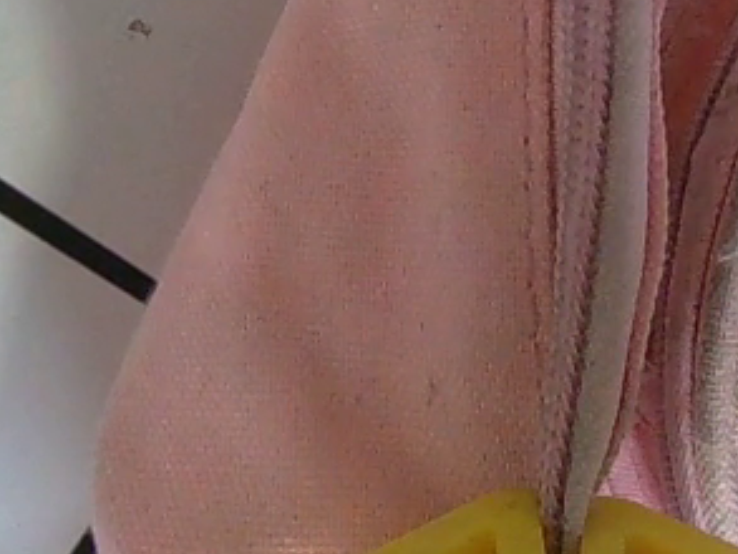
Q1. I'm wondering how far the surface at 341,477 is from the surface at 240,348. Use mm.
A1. 22 millimeters

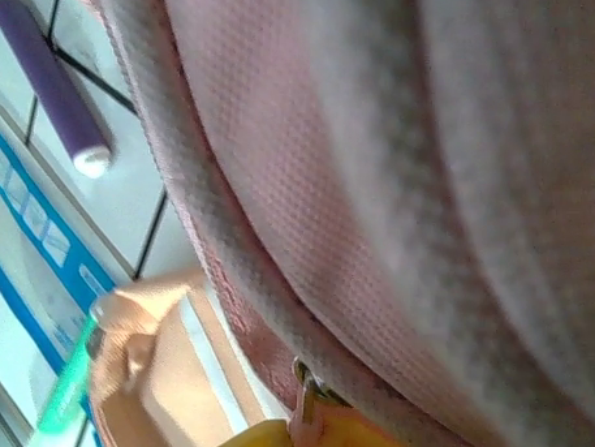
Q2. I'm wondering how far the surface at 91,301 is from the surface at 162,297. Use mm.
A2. 74 millimeters

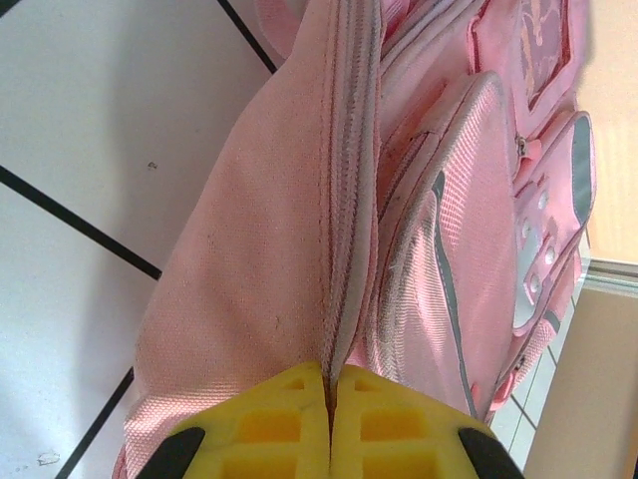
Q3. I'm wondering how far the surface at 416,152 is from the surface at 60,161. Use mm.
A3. 120 millimeters

